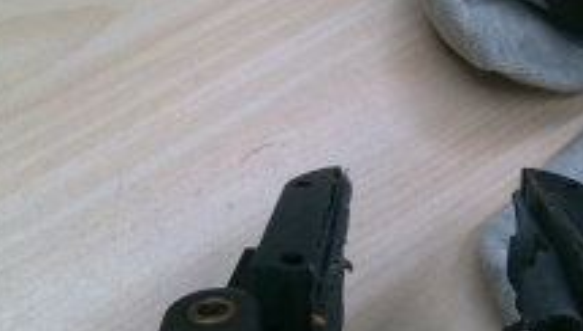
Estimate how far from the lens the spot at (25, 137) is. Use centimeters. The spot at (25, 137) sits about 14.6 cm away.
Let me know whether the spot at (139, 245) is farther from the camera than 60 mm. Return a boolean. true
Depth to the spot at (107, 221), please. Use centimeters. 13.4 cm, roughly.
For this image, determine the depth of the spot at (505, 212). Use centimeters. About 13.3 cm.
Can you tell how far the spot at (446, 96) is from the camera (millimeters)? Maybe 155 mm.
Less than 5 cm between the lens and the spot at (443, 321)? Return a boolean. false
